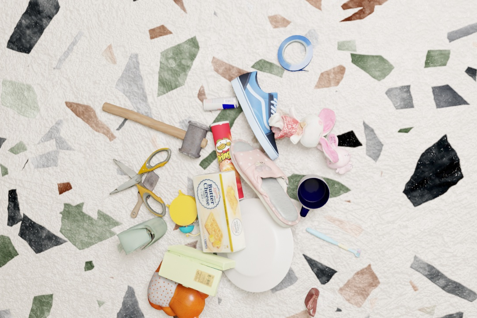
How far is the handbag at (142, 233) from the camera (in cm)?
111.8
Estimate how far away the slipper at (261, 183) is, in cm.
103.6
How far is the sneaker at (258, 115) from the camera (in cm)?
106.3
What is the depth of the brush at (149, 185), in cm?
116.9
